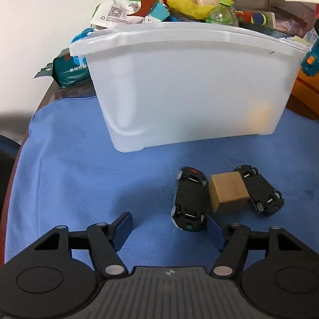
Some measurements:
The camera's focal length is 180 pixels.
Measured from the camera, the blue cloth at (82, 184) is 8 inches away.
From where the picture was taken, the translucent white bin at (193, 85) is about 7 inches away.
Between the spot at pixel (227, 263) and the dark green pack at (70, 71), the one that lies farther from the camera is the dark green pack at (70, 71).
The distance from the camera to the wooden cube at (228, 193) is 6 inches.
